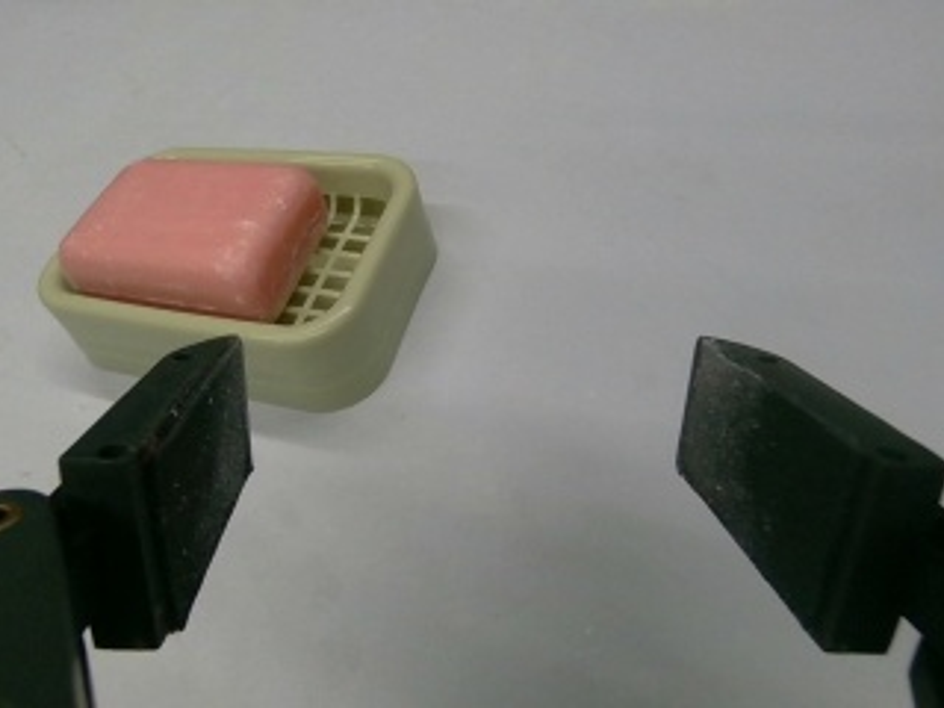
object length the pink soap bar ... 0.078 meters
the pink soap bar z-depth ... 0.193 meters
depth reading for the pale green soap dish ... 0.182 meters
